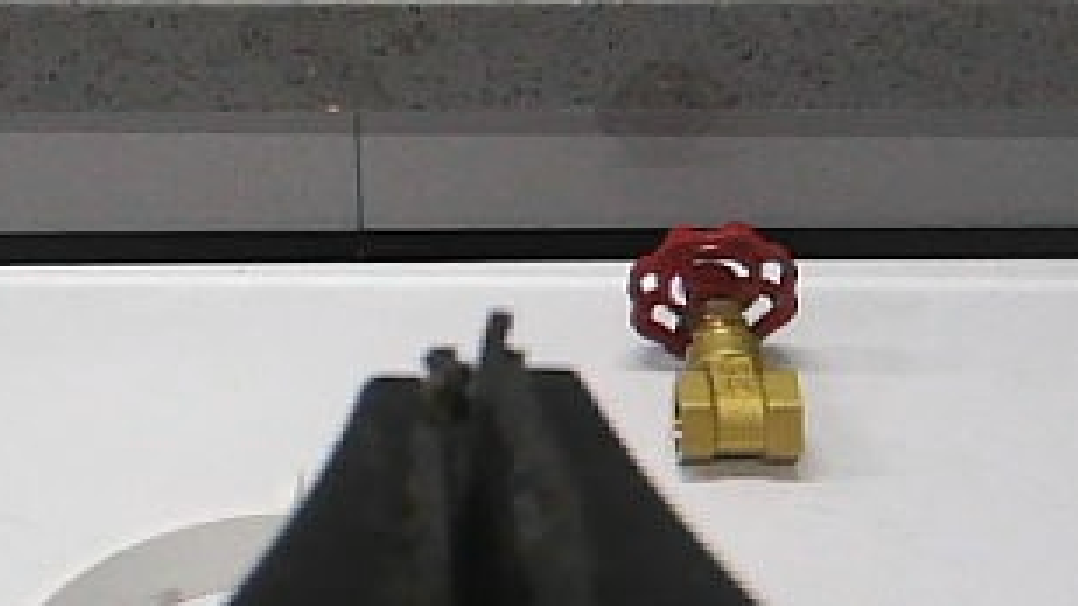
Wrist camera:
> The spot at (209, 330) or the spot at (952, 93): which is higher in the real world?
The spot at (952, 93) is higher.
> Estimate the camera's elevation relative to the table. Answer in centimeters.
The camera is at 27.4 cm.
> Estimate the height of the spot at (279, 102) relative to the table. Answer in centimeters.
Its height is 6.0 cm.
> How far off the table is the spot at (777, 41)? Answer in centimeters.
Its height is 8.1 cm.
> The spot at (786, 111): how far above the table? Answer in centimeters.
It's 5.5 cm up.
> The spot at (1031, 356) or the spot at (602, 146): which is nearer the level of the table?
The spot at (1031, 356) is lower.
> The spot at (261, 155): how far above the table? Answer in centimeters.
Its height is 3.9 cm.
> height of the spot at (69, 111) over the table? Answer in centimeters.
It's 5.8 cm up.
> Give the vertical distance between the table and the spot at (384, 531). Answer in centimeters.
Its height is 21.5 cm.
